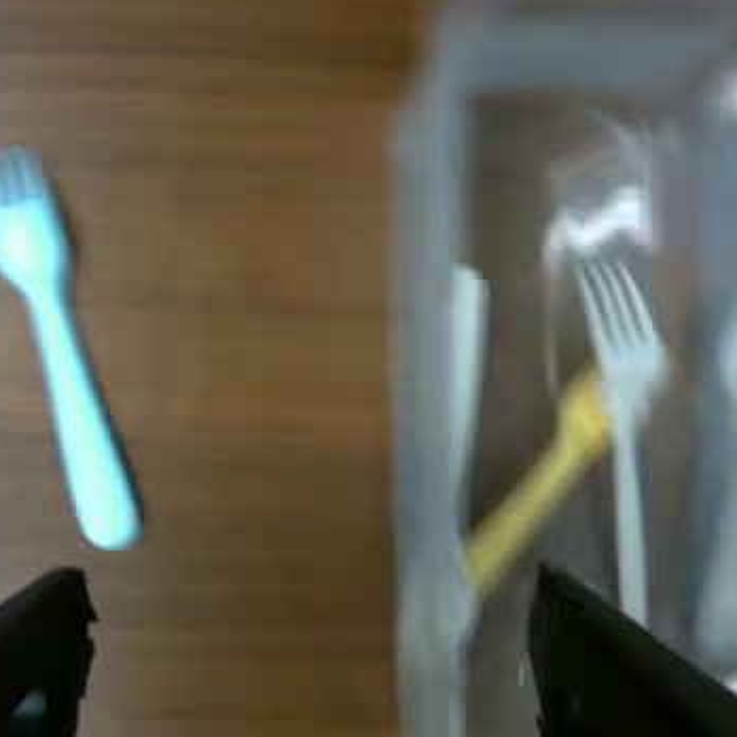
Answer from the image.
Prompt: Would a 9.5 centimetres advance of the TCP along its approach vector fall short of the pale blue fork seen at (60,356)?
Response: Yes

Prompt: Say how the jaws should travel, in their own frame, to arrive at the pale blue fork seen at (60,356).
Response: Left: 0.098 metres, down: 0.044 metres, forward: 0.168 metres

